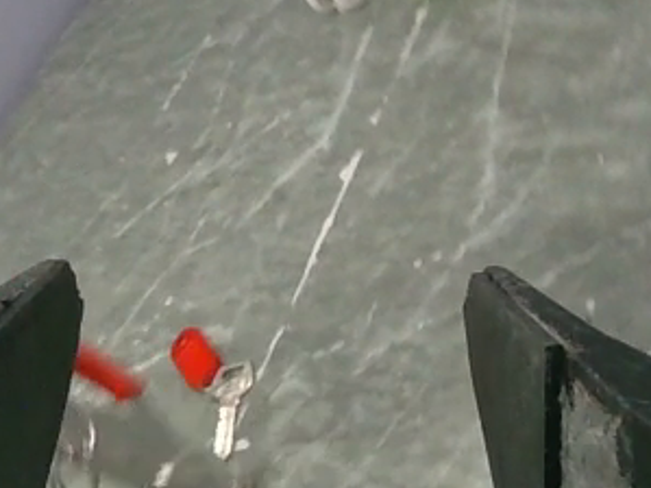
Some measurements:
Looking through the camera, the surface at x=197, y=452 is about 0.436 m away.
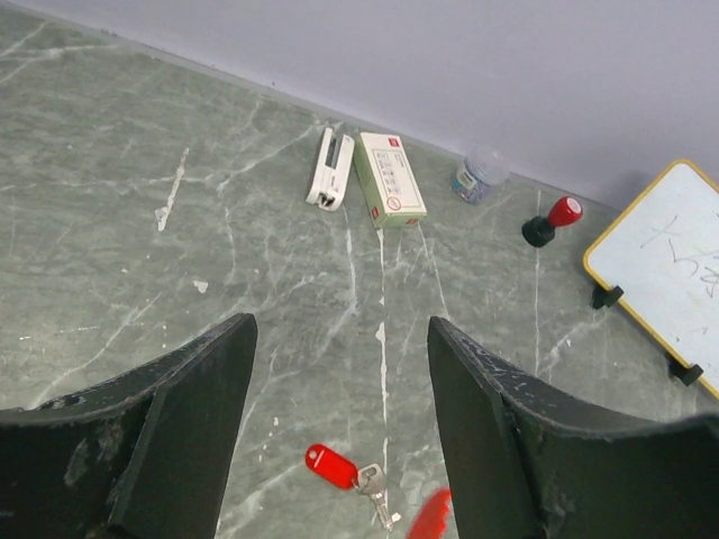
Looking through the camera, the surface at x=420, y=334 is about 0.462 m away.
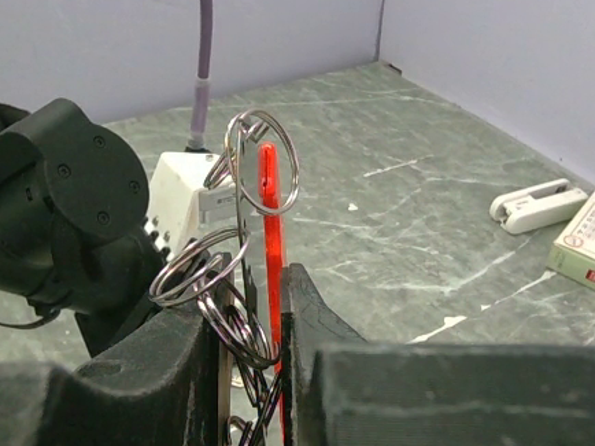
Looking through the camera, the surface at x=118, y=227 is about 0.252 m away.
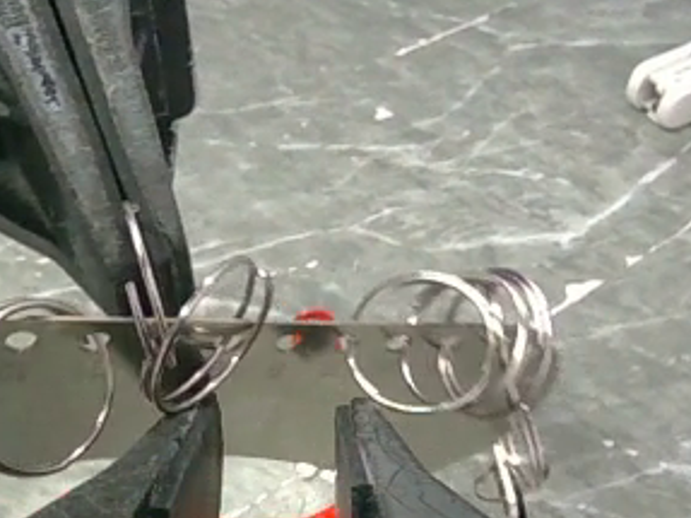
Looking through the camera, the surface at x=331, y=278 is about 0.488 m away.
